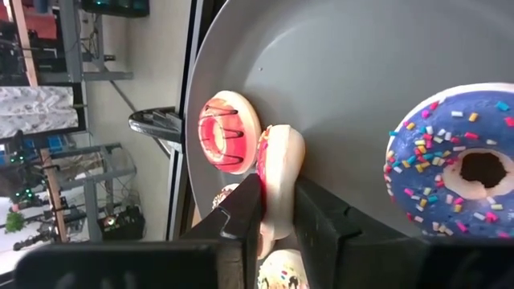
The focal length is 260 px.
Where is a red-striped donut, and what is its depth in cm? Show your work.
Position in the image: (227, 132)
Opposite edges: (221, 170), (236, 93)
Span in the image = sqrt((236 - 221)^2 + (170 - 93)^2) = 78 px
True span ≈ 4.7 cm
Distance from the camera = focal length * true span / span in the image = 260 * 4.7 / 78 = 15.7 cm
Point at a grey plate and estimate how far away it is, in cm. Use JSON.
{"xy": [345, 72], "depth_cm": 10.4}
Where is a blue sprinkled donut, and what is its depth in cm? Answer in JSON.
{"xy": [465, 168], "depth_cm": 7.8}
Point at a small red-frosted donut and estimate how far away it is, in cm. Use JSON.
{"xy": [279, 178], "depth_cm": 9.4}
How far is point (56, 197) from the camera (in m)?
2.906
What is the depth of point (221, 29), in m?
0.136
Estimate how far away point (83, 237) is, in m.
3.366
